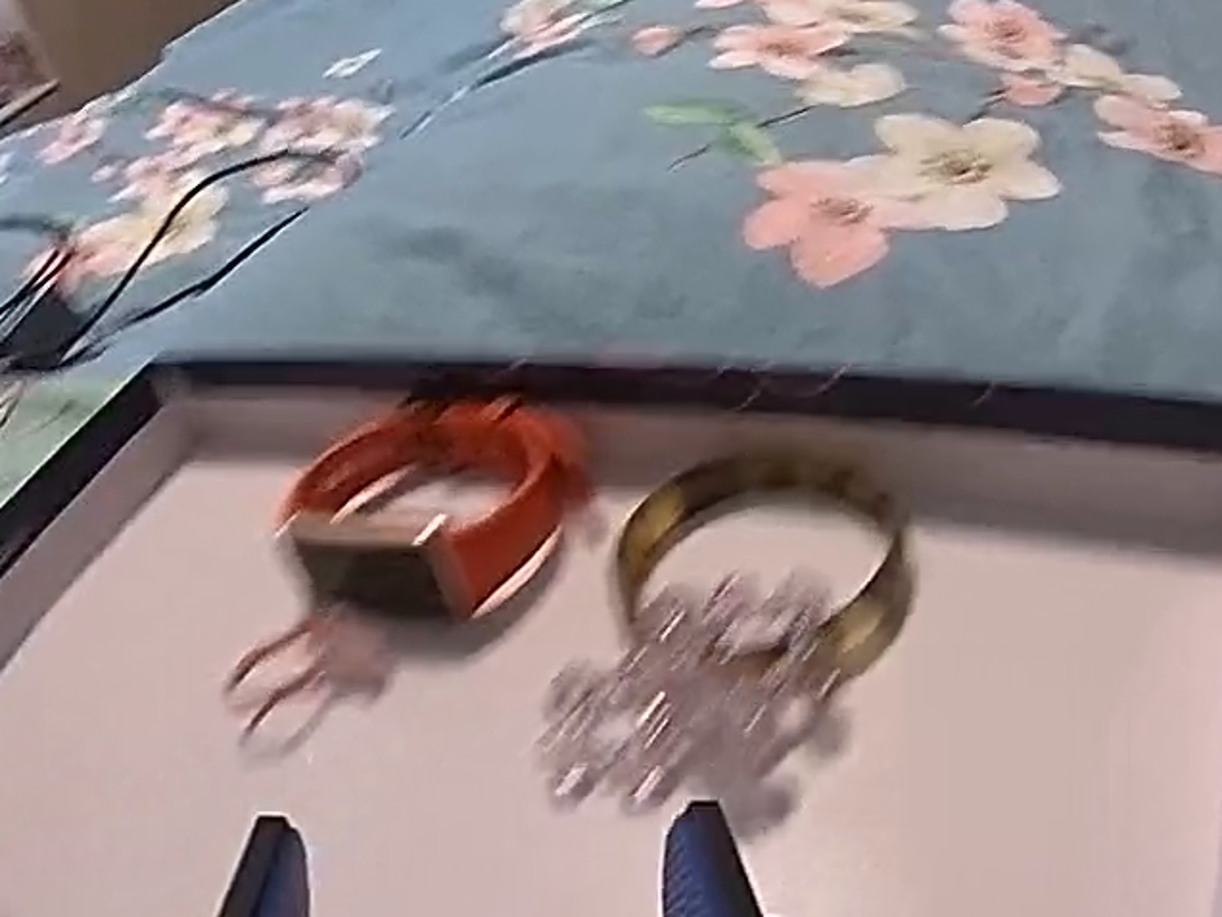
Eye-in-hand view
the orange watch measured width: 70 mm
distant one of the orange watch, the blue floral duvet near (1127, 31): the blue floral duvet
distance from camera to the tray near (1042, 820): 181 mm
